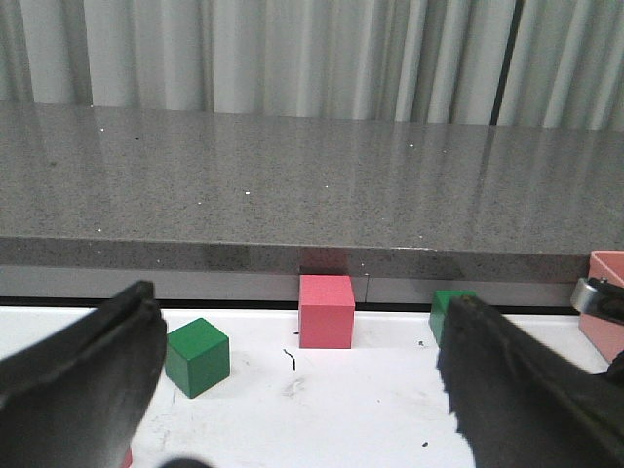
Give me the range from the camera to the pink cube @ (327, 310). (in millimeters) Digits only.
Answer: 520
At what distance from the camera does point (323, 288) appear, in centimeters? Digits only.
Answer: 54.8
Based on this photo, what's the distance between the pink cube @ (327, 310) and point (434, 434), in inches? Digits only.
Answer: 6.2
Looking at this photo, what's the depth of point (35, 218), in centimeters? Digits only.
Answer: 59.2
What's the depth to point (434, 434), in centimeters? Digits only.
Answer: 44.7
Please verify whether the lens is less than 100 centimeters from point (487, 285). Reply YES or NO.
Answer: YES
